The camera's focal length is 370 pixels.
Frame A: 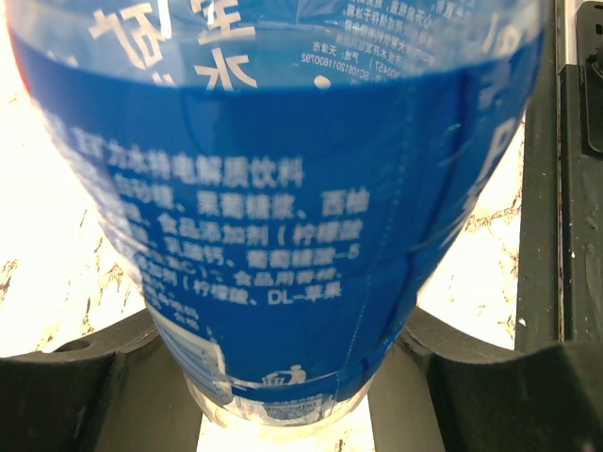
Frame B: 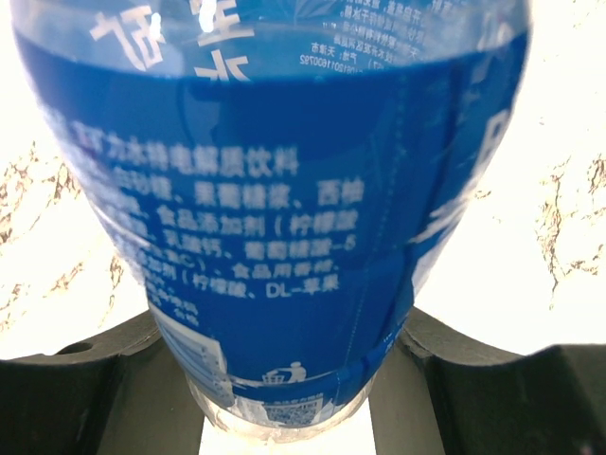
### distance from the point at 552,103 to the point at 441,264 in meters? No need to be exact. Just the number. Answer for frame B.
0.14

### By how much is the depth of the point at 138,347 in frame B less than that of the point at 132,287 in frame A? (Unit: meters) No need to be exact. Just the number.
0.20

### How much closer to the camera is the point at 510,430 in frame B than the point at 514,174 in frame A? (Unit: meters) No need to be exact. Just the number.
0.26

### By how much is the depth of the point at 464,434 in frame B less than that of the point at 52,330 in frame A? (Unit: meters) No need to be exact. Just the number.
0.21

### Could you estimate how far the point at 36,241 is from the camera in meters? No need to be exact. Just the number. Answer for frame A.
0.30

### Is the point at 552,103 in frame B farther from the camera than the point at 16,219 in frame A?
No

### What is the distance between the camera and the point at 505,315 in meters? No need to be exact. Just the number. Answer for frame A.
0.26

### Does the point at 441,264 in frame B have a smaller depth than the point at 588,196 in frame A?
Yes

